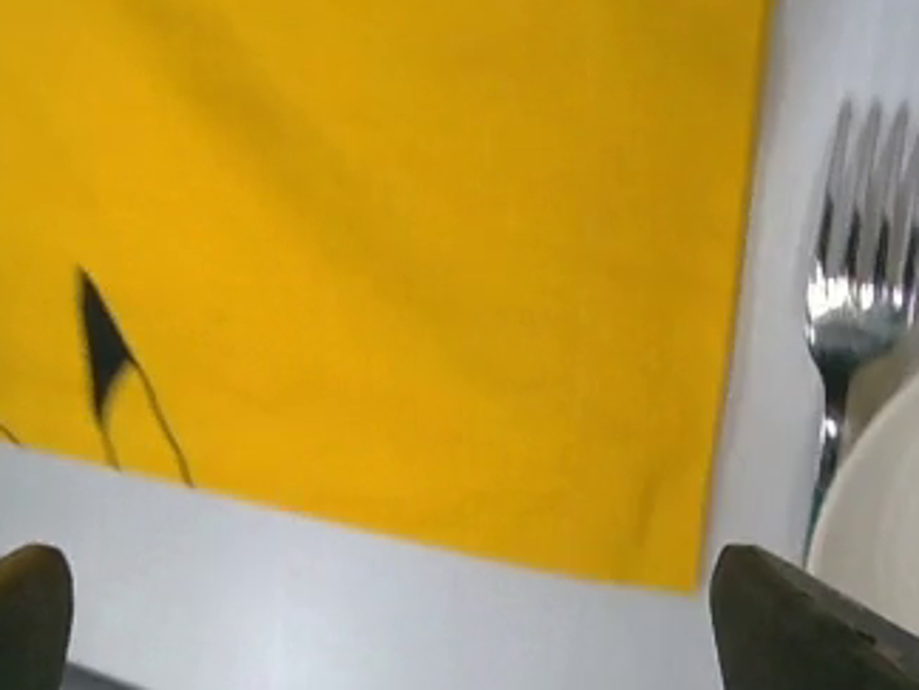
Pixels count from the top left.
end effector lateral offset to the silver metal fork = 11.7 cm right
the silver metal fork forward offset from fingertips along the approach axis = 12.6 cm
